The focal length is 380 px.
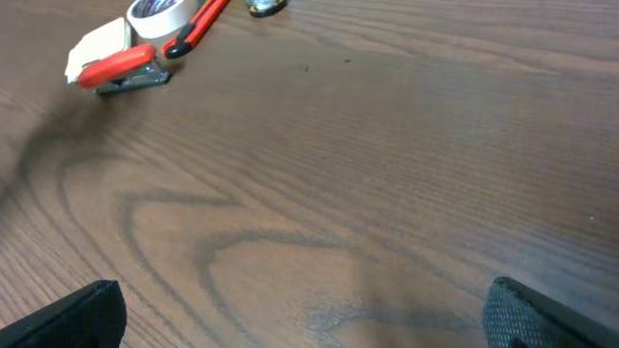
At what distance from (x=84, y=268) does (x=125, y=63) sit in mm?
211

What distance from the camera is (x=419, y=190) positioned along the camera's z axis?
0.782 ft

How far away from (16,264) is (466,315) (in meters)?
0.33

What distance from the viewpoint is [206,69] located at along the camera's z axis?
394mm

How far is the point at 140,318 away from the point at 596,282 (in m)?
0.25

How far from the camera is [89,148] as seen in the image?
366 millimetres

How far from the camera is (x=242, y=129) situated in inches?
12.63

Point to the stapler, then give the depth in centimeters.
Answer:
(124,68), 38.3 centimeters

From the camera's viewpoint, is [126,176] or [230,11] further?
[230,11]

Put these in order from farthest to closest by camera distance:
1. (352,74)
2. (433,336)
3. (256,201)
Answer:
(352,74) > (256,201) > (433,336)

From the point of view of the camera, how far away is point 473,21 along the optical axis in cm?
32.3

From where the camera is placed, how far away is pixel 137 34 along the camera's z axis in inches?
19.37

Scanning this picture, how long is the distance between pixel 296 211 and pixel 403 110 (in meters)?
0.11

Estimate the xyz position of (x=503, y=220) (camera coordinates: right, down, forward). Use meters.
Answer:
(0.108, 0.026, 0.213)

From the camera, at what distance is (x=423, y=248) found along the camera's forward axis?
0.22 m

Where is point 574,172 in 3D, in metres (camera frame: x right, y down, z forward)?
(0.151, -0.001, 0.218)

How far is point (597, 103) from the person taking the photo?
0.24 m

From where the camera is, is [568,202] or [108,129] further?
[108,129]
